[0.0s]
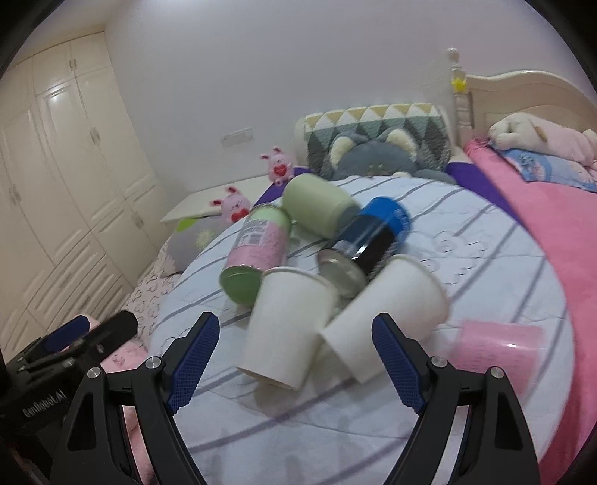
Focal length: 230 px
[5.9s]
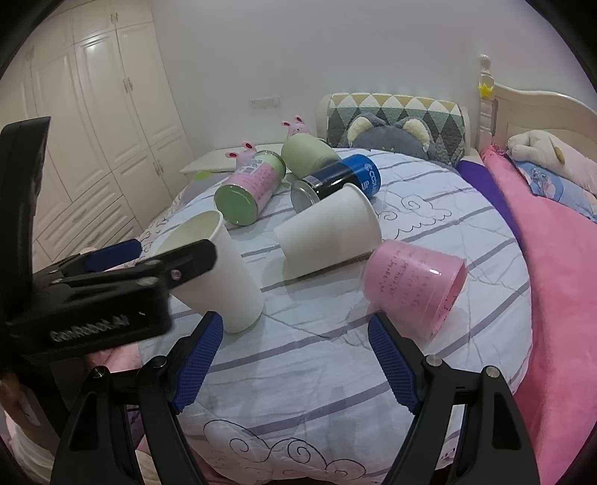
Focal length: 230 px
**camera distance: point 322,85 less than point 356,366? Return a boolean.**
False

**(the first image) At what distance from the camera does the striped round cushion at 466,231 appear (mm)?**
Somewhere near 250 mm.

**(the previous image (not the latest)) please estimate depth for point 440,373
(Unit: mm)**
Approximately 63 mm.

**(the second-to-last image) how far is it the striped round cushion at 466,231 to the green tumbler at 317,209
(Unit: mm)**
212 mm or so.

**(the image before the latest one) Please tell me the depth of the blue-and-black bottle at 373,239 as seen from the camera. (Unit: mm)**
217 mm, roughly.

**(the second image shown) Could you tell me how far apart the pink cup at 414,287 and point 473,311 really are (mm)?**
Somewhere around 85 mm.

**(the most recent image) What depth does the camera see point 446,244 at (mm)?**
It's about 221 mm away.

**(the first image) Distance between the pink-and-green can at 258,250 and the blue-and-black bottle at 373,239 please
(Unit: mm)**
Approximately 121 mm.

